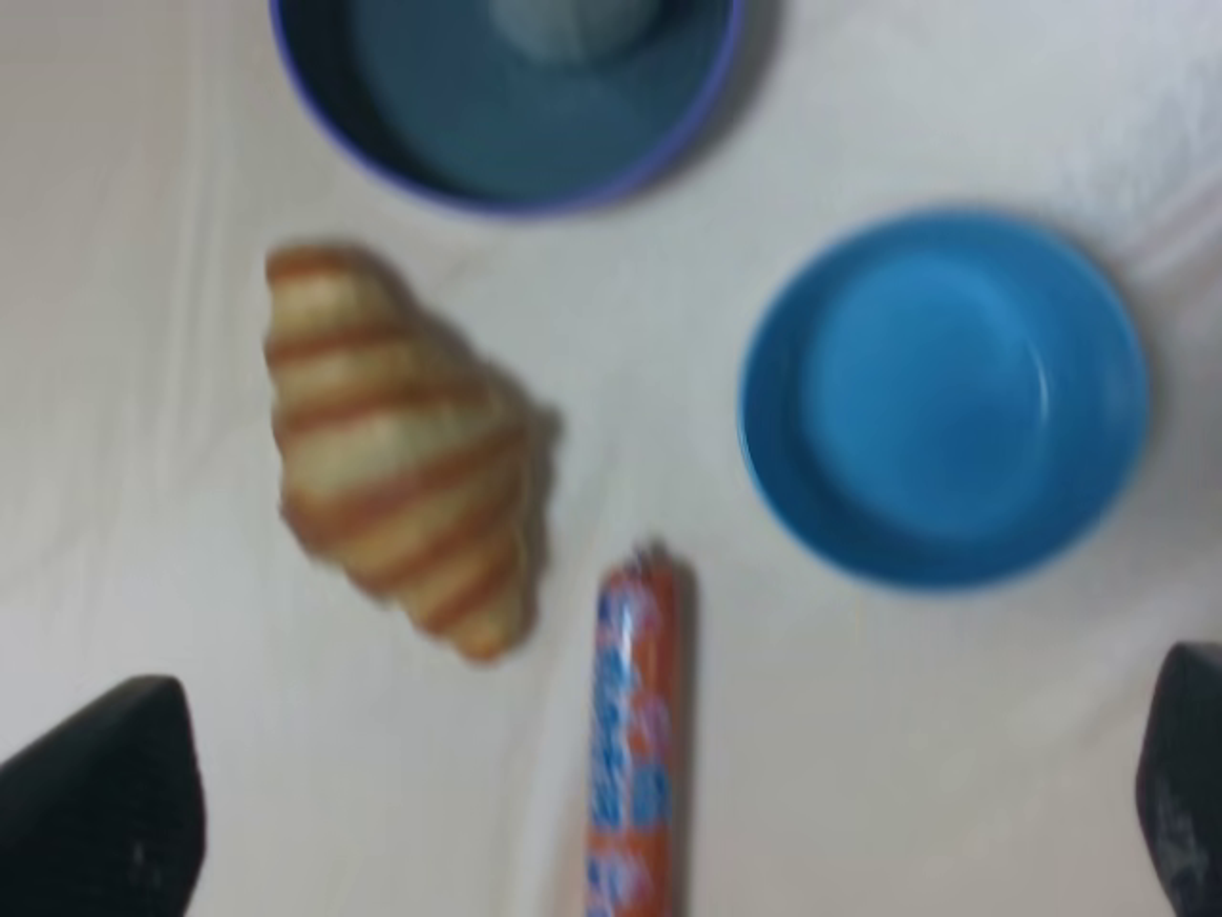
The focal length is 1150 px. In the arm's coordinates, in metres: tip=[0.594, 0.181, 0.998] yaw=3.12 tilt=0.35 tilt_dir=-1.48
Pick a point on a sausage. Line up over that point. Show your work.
Sausage: at (634, 736)
Going straight down, the gripper lands at: (661, 509)
Gap right in the picture ≈ -0.008 m
Gap up in the picture ≈ -0.071 m
Picture right, in the arm's axes = (cos(yaw), sin(yaw)) = (cos(3.12), sin(3.12)) = (-1.000, 0.022)
Picture up, in the arm's axes = (-sin(yaw), cos(yaw)) = (-0.022, -1.000)
Move = gap right × picture right + gap up × picture up = -0.008 × (-1.000, 0.022) + (-0.071) × (-0.022, -1.000) = (0.010, 0.071) m
New position = tip + move = (0.594, 0.181) + (0.010, 0.071) = (0.604, 0.252) m
Length of the move = √(0.010² + 0.071²) = 0.072 m
Lined up already (within 0.02 m)? 0.072 ≥ 0.02, so no
